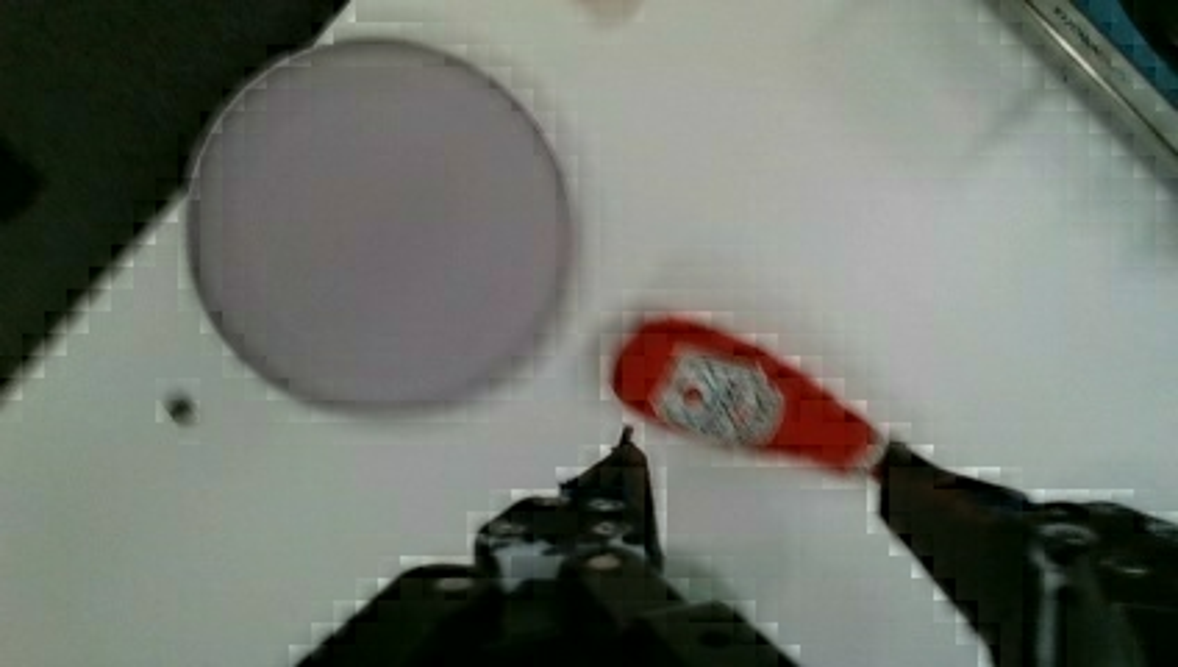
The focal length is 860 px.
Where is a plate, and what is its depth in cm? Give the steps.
Location: (379, 220)
Edges: (379, 40), (379, 404)
Size in pixels = 404 - 40 = 364 px
Real size ~ 22.1 cm
Distance from the camera = focal length * real size / size in pixels = 860 * 22.1 / 364 = 52.2 cm
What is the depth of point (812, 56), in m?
0.57
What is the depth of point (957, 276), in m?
0.57
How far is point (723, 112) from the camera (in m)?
0.57
